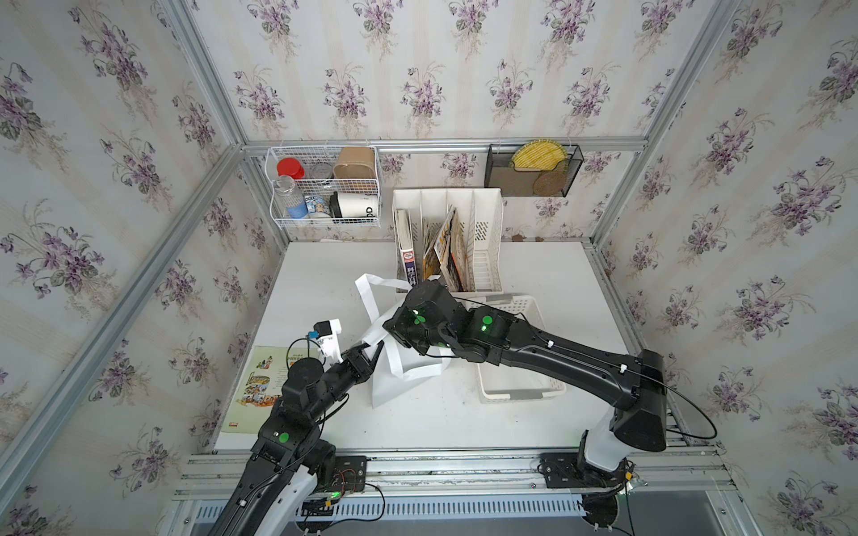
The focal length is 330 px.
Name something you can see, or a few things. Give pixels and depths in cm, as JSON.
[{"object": "white black cup", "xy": [342, 205], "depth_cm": 93.8}, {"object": "colourful history book in organizer", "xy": [457, 267], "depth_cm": 94.6}, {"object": "green children's history book", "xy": [252, 399], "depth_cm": 85.4}, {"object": "aluminium base rail", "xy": [512, 485], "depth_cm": 73.8}, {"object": "brown woven round coaster", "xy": [545, 183], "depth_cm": 98.7}, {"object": "clear plastic bottle", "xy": [291, 200], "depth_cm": 92.8}]
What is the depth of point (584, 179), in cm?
108.7
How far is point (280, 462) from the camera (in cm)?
50.6
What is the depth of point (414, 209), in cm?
101.1
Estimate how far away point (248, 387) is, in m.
0.873
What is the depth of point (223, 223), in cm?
91.3
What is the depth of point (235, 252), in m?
0.963
